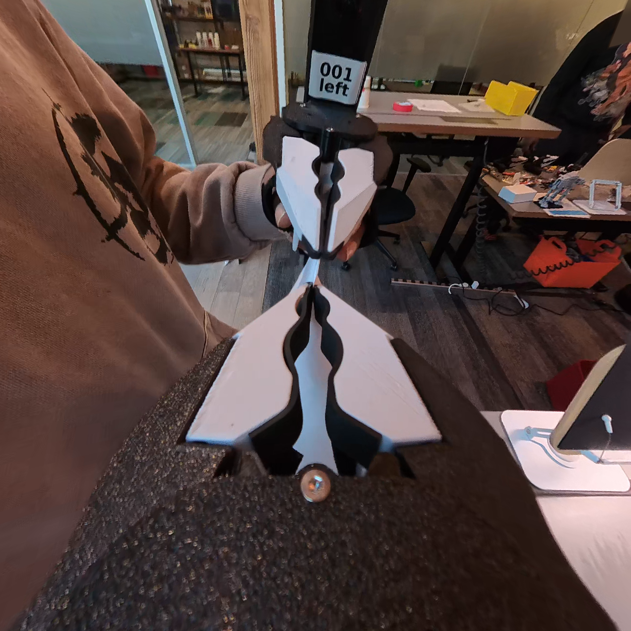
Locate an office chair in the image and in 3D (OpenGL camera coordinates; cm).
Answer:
[392, 208], at (54.9, 76.5, -188.7)

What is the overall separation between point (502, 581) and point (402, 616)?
0.017m

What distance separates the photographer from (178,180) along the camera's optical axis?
0.331 meters

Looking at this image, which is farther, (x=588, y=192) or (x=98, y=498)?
(x=588, y=192)

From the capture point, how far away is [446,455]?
0.061 metres

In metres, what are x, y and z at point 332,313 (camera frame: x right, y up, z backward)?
(0.007, 0.001, -0.111)

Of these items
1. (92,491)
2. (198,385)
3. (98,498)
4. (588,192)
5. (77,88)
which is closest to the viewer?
(98,498)

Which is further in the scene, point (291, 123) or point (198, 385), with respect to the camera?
point (291, 123)

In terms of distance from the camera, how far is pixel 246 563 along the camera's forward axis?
42 mm

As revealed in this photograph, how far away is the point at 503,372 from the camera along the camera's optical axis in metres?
1.529

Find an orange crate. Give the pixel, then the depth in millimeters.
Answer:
(572, 267), 1848 millimeters

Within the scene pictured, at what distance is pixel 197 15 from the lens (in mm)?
4694

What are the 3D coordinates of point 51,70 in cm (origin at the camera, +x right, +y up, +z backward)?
(-18.2, 16.9, -18.3)

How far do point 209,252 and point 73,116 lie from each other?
0.583 ft

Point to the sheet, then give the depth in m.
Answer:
(310,269), 0.147 m

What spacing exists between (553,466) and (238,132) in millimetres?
5237

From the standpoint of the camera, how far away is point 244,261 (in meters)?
2.097

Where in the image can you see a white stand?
[561,458]

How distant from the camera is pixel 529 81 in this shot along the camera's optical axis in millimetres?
2749

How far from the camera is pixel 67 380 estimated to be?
0.154m

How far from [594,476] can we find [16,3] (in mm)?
1048
